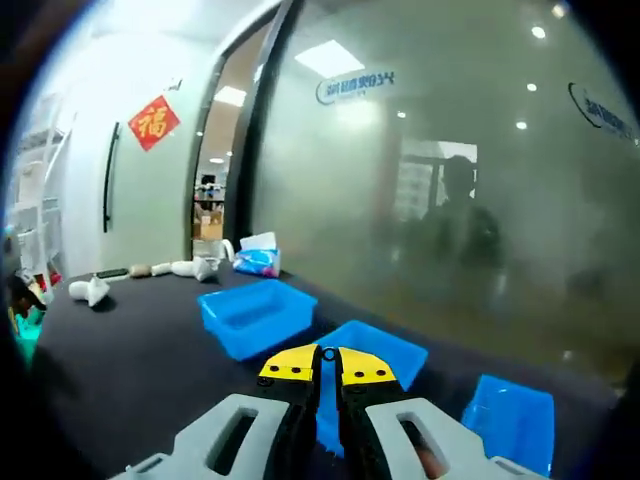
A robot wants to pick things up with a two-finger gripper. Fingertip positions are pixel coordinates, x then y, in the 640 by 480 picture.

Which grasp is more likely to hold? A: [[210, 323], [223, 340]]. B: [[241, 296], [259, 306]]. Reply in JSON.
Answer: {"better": "B", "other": "too_narrow"}

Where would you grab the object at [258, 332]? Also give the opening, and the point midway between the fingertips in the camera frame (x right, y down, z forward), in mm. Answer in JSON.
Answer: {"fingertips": [[199, 334], [229, 326]], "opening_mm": 50, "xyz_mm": [-168, 122, 258]}

